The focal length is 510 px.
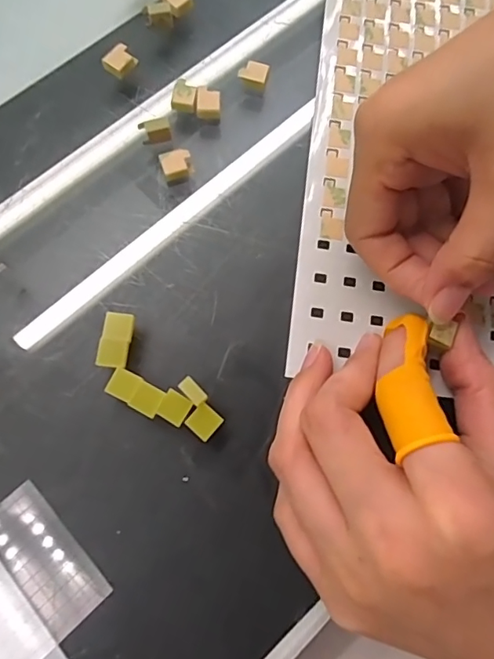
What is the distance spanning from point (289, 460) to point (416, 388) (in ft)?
0.152

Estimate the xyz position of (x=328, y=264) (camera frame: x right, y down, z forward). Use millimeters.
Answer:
(33, -27, 206)

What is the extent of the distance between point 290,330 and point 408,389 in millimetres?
54

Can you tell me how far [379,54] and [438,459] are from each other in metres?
0.185

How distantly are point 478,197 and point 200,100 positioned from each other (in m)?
0.123

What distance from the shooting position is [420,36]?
9.15 inches

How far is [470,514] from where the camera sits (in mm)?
138

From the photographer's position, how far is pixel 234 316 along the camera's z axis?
0.204 meters

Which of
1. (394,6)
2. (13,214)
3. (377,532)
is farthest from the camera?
(13,214)

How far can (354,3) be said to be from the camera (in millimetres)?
235

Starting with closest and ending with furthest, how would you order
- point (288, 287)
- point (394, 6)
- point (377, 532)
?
1. point (377, 532)
2. point (288, 287)
3. point (394, 6)

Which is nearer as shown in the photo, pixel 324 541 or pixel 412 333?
pixel 324 541

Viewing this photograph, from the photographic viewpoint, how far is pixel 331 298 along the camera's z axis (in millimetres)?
204

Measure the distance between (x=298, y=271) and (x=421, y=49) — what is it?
128mm

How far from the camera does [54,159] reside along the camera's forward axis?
0.920 m

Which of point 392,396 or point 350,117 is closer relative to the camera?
point 392,396

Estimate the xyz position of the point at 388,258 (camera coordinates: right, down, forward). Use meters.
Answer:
(0.052, -0.026, 0.184)

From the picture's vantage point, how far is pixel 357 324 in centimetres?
20.2

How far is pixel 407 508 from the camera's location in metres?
0.148

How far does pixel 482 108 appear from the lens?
0.146 meters

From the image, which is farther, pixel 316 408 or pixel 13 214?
pixel 13 214

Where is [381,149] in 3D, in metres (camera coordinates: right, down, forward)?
(0.043, -0.058, 0.160)

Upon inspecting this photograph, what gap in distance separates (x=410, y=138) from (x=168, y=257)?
0.101m
